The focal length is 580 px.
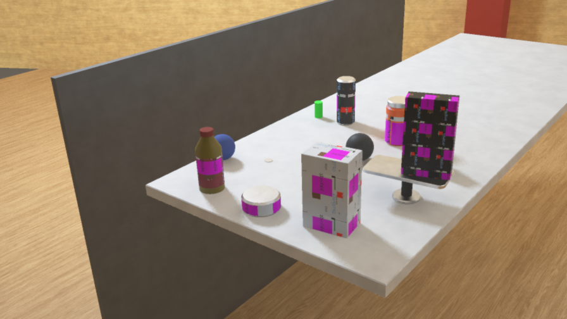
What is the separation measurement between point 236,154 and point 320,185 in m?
0.444

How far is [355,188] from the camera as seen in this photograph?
1123 mm

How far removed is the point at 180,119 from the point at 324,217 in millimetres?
823

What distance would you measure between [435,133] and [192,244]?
1101mm

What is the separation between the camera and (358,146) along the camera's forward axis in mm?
1406

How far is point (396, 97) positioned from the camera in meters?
1.514

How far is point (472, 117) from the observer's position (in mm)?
1692

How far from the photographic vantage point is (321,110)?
1719 millimetres

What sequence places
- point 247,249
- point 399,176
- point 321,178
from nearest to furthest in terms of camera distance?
1. point 321,178
2. point 399,176
3. point 247,249

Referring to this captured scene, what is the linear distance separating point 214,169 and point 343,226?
1.108 ft

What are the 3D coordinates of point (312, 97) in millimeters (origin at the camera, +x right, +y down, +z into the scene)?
(120, -253, 2360)

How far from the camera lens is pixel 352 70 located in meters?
2.548

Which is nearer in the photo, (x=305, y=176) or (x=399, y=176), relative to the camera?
(x=305, y=176)

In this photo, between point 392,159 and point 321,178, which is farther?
point 392,159

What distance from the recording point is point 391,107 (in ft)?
4.877

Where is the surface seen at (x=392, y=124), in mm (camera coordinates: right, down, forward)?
(284, -91, 1497)

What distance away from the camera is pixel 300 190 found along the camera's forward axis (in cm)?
132.0

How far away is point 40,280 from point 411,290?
5.213ft

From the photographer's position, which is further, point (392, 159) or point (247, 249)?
point (247, 249)

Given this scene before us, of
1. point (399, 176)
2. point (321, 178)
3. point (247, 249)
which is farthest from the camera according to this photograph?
point (247, 249)

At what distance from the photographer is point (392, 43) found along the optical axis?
277.4cm

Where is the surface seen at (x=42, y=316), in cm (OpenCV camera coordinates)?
(-96.2, 62.7, 229.7)

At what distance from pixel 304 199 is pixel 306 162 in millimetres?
82
